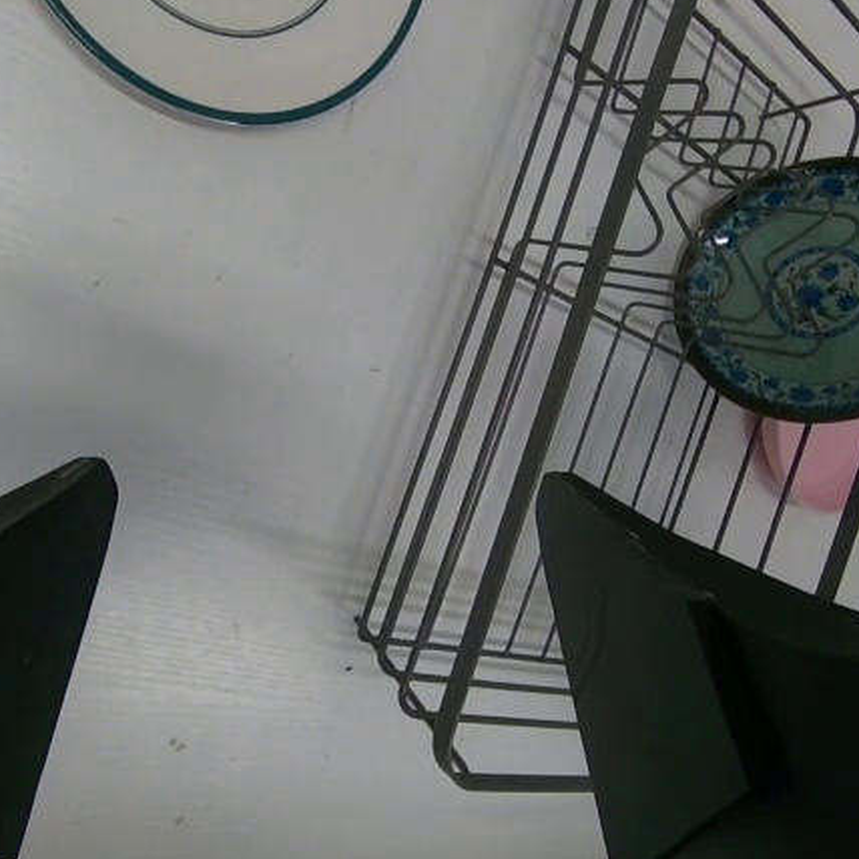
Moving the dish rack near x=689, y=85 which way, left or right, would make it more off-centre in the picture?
Right.
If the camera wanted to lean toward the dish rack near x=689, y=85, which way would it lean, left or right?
Right.
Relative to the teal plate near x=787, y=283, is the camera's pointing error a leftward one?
Yes.
